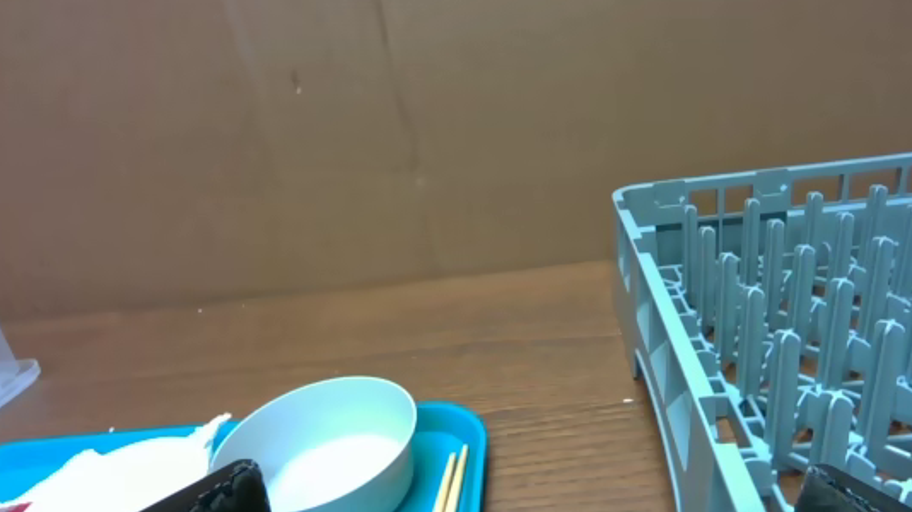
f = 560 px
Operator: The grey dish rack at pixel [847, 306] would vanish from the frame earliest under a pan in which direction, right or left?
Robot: left
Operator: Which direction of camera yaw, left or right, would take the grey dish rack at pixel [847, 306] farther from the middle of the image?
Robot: left
